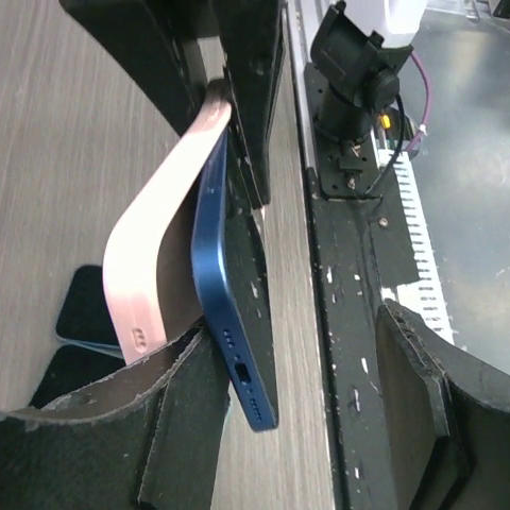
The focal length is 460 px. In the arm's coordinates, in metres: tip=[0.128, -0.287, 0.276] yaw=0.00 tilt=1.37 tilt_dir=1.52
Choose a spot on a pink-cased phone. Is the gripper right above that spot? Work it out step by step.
Pink-cased phone: at (147, 266)
Going straight down, the gripper lands at: (247, 427)
Error right in the picture ≈ -0.046 m
Error up in the picture ≈ -0.006 m (measured parallel to the ground, though from here the point appears above the landing spot)
Picture right, in the arm's axes = (cos(yaw), sin(yaw)) = (cos(0.00), sin(0.00)) = (1.000, 0.000)
Picture up, in the arm's axes = (-sin(yaw), cos(yaw)) = (0.000, 1.000)
Move = error right × picture right + error up × picture up = -0.046 × (1.000, 0.000) + (-0.006) × (0.000, 1.000) = (-0.046, -0.006) m
Goal = tip + move = (0.128, -0.287) + (-0.046, -0.006) = (0.082, -0.293) m
Distance to move = √((-0.046)² + (-0.006)²) = 0.046 m
Lined up (within 0.02 m)? 0.046 ≥ 0.02, so no
